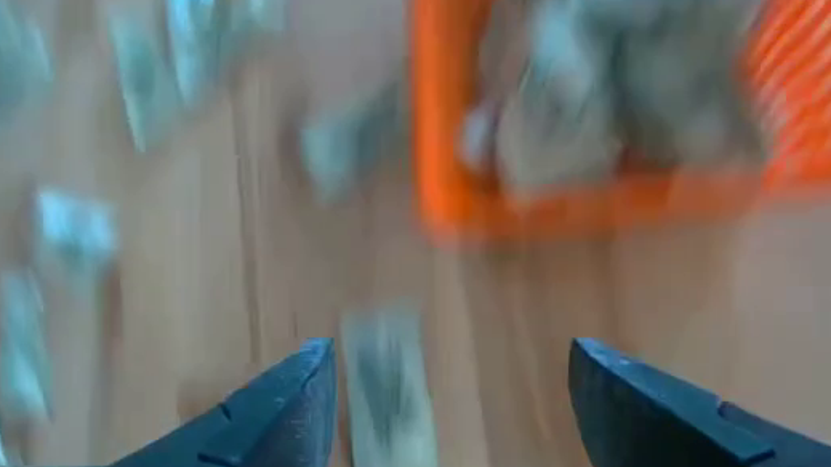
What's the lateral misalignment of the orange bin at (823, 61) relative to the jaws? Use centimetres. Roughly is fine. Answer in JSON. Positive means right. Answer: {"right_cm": 10}
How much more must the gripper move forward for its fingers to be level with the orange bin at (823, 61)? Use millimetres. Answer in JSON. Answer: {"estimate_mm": 53}
